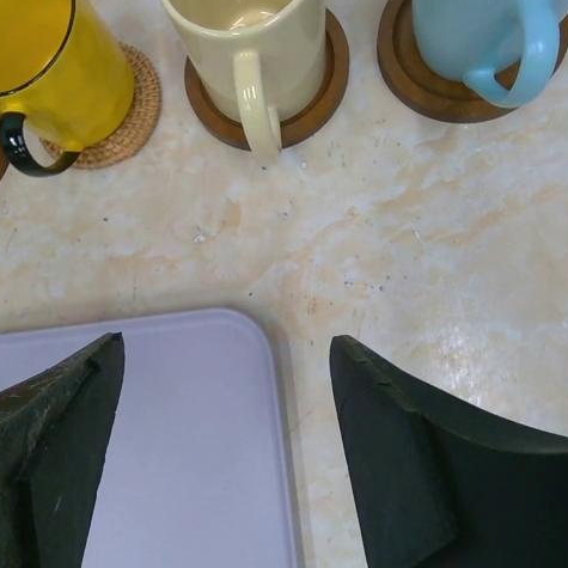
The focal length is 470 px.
Input: What's the lateral misalignment of the woven coaster at <132, 136> relative to the jaws (centimetres)?
Output: 7.0 centimetres to the left
Input: What's the lateral misalignment of the light blue cup at <471, 36> relative to the jaws (centimetres)?
Output: 12.0 centimetres to the right
Input: What's the lateral misalignment of the yellow cup at <36, 56> relative to the jaws (centimetres)?
Output: 11.8 centimetres to the left
Input: What's the lateral misalignment of the brown coaster at <445, 101> relative to the jaws (centimetres)?
Output: 12.9 centimetres to the right
Input: From the tips of the fingers, how far forward along the approach axis is the light blue cup at <471, 36> (centimetres)?
Output: 16.1 centimetres
Input: Depth to the yellow cup at <36, 56>, please. Give it in centimetres.
Output: 28.0 centimetres
Input: Along the gripper's pointing direction, how far is the fingertip plane from the woven coaster at <132, 136> (centimetres)?
Output: 20.8 centimetres
Input: How far back from the lens is the brown coaster at <445, 101> (centimetres)?
Output: 28.2 centimetres
